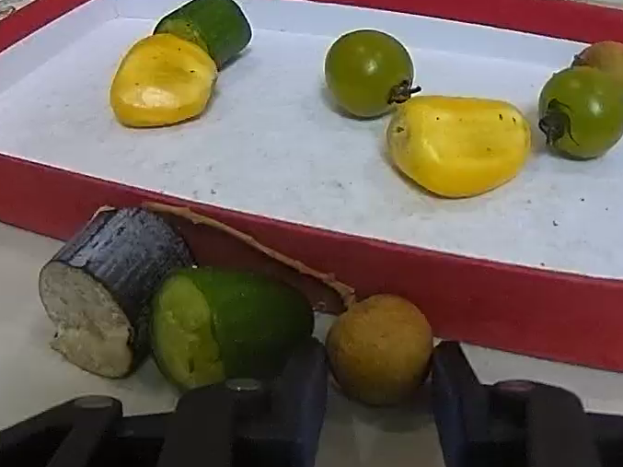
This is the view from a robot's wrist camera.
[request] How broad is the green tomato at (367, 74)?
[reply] 3.5 cm
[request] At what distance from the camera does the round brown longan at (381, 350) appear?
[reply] 13.6 cm
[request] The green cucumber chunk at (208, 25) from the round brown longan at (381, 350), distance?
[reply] 19.9 cm
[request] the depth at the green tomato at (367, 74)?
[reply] 26.2 cm
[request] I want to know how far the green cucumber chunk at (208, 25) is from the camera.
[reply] 28.9 cm
